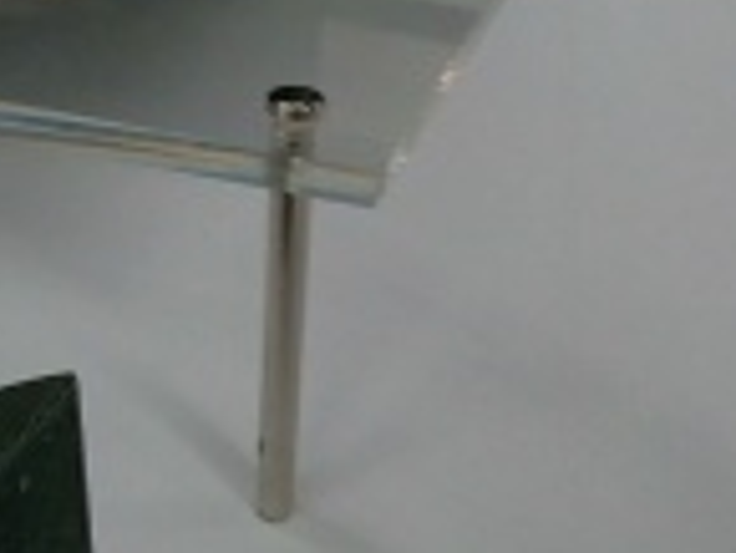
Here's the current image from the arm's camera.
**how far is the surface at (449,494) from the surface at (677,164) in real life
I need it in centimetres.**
Straight line: 10.8 cm.

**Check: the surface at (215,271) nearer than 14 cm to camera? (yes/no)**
No.

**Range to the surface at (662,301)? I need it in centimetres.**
21.8 cm.

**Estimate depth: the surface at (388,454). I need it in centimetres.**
The camera is 18.7 cm from the surface at (388,454).

